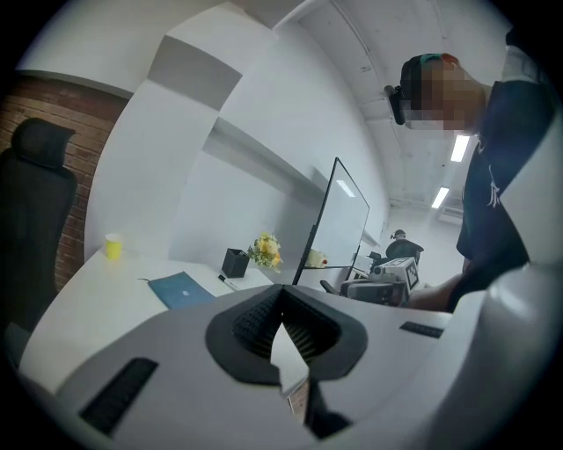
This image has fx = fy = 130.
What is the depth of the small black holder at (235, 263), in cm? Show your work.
Physical size ~ 10.9 cm
Opposite edges: (224, 260), (246, 267)
Apparent size = sqrt((246 - 224)**2 + (267 - 260)**2) = 23 px
Depth = focal length * physical size / apparent size = 130 * 10.9 / 23 = 61.6 cm
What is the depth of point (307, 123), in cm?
86.2
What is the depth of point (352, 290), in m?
0.202
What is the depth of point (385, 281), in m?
0.226
